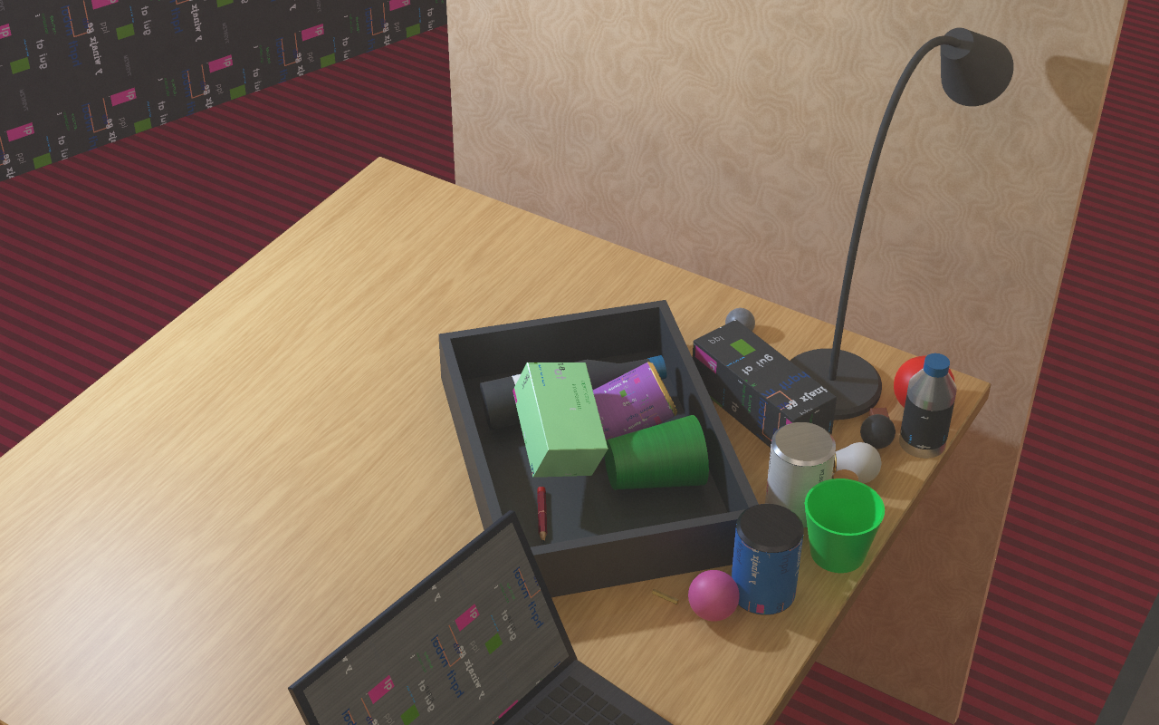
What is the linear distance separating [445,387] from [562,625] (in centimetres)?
46.0

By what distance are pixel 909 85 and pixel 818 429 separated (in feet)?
1.82

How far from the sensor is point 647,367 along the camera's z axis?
6.895 ft

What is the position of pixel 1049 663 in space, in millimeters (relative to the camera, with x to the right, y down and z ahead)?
(837, 536, 3087)

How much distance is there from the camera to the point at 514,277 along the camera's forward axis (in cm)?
241.1

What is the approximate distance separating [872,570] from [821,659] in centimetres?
109.3

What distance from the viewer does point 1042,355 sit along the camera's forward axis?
245.2 centimetres

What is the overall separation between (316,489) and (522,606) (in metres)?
0.39

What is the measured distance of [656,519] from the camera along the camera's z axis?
6.740ft

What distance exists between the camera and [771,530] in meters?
1.89

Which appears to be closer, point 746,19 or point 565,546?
point 565,546

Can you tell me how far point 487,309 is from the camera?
7.734 ft

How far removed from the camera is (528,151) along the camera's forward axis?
2.76 metres

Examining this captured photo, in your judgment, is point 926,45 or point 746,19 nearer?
point 926,45

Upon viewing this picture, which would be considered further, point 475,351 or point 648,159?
point 648,159

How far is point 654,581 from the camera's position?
1984 mm

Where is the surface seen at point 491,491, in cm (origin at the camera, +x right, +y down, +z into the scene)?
(-10.1, 14.8, 198.7)
